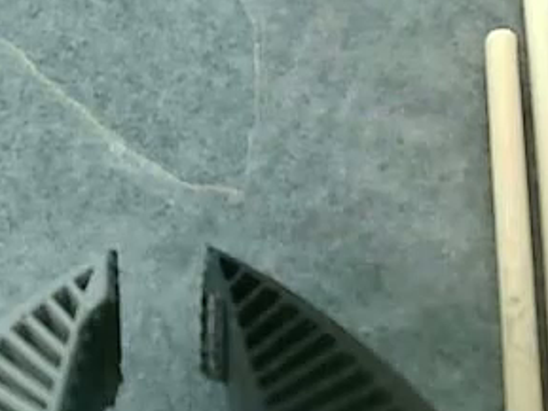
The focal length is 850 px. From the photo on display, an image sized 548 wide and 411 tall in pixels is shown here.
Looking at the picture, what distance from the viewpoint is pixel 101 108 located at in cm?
16.2

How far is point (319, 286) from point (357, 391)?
56mm

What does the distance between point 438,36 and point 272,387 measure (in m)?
0.091

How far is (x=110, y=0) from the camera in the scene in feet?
0.547

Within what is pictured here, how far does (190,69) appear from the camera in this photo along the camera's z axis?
16.5cm

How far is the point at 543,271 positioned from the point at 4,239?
0.097m

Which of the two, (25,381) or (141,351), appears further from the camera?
(141,351)

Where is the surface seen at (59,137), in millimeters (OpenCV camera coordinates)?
(-41, -13, 161)

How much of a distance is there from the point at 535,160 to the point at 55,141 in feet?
0.293

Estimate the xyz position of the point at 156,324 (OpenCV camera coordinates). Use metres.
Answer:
(-0.021, 0.021, 0.155)

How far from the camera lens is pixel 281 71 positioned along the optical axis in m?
0.166

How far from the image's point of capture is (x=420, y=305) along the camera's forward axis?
0.520 ft

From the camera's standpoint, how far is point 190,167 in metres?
0.161

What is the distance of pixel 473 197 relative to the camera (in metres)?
0.163

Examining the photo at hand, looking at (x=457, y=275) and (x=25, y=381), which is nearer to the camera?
(x=25, y=381)

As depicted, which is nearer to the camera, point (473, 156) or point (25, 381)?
point (25, 381)

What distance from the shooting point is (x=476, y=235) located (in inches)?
6.36

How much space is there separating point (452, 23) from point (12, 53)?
0.284ft

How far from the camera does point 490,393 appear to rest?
0.512 feet

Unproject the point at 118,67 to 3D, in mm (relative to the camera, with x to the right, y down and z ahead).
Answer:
(-30, -27, 164)
